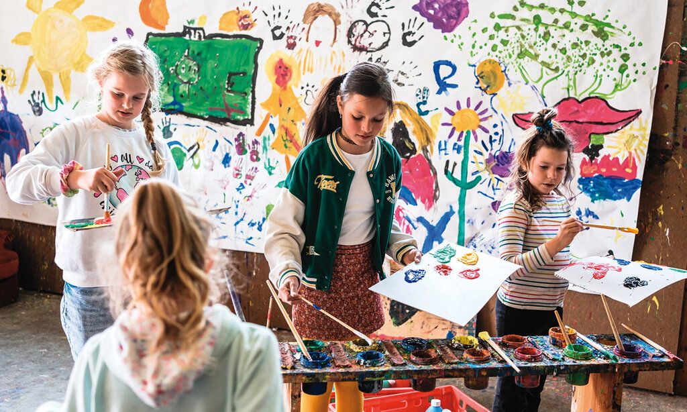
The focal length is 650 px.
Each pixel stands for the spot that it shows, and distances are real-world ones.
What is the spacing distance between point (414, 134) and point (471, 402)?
54.9 inches

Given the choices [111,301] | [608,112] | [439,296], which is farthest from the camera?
[608,112]

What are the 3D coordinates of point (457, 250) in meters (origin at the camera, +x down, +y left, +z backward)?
(0.15, -0.39, -2.20)

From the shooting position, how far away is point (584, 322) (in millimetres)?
3244

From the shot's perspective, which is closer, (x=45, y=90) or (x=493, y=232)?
(x=493, y=232)

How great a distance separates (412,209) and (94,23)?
2183mm

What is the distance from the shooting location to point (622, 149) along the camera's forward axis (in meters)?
3.03

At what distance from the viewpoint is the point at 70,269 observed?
1.98m

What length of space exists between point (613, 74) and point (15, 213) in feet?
12.2

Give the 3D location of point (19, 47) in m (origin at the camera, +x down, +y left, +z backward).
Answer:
(-1.00, 2.04, -4.09)

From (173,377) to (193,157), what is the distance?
285 centimetres

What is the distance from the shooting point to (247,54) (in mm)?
3564

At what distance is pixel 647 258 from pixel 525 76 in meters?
1.04

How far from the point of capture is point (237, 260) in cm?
384

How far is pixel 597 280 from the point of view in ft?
7.06

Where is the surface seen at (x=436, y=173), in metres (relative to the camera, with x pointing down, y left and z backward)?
(-0.17, -0.48, -3.36)

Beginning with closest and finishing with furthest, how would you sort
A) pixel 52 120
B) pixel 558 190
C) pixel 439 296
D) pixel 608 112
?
pixel 439 296 → pixel 558 190 → pixel 608 112 → pixel 52 120

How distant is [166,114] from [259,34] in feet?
2.39

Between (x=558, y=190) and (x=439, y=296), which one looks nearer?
(x=439, y=296)

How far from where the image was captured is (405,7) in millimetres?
3281

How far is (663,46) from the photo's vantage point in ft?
9.68

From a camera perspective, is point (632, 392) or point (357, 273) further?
point (632, 392)

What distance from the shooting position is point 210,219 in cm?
115
